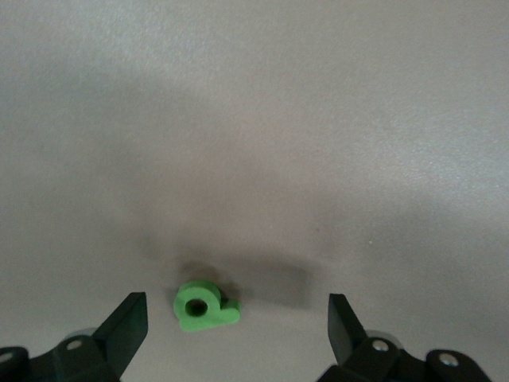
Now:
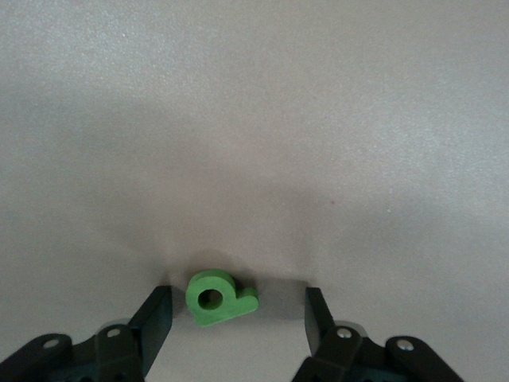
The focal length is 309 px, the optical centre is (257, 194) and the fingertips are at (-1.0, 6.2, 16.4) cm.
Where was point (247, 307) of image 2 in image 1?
[229, 318]
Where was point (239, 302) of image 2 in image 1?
[223, 312]
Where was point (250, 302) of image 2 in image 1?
[232, 314]
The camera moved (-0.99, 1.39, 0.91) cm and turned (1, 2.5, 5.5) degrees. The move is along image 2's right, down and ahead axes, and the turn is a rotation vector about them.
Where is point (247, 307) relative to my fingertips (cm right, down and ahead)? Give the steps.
Match in image 1: (229, 318)
Lens distortion: small
Corrected for the turn = (229, 318) rotated by (-1, -2.5, -5.5) degrees = (228, 328)
Shift in y = 328 − 307 = 21 px
Pixels from centre = 328 − 194 = 134 px
Depth = (focal length × move down − pixels from centre × move ahead) / shift = (309 × 1.39 − 134 × 0.91) / 21 = (429.51 − 121.94) / 21 = 307.57 / 21 = 14.6 cm
Right of the camera = (x − centre x) × depth / focal length = (247 − 257) × 14.6 / 309 = -0.5 cm
Down from the camera = (y − centre y) × depth / focal length = (307 − 194) × 14.6 / 309 = 5.3 cm
Offset = (right, down, depth) − fingertips = (-0.5, 5.3, 14.6) − (-1.0, 6.2, 16.4) = (0.5, -0.9, -1.8) cm
If I closed now, would that point be between the fingertips? yes
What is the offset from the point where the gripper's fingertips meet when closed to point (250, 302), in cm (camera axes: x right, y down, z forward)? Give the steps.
Match in image 1: (232, 314)
Lens distortion: small
Corrected for the turn = (232, 314) rotated by (-1, -2.5, -5.5) degrees = (230, 323)
Shift in y = 323 − 302 = 21 px
Pixels from centre = 323 − 194 = 129 px
Depth = (focal length × move down − pixels from centre × move ahead) / shift = (309 × 1.39 − 129 × 0.91) / 21 = (429.51 − 117.39) / 21 = 312.12 / 21 = 14.9 cm
Right of the camera = (x − centre x) × depth / focal length = (250 − 257) × 14.9 / 309 = -0.3 cm
Down from the camera = (y − centre y) × depth / focal length = (302 − 194) × 14.9 / 309 = 5.2 cm
Offset = (right, down, depth) − fingertips = (-0.3, 5.2, 14.9) − (-1.0, 6.2, 16.4) = (0.7, -1.0, -1.5) cm
If I closed now, would that point be between the fingertips? maybe
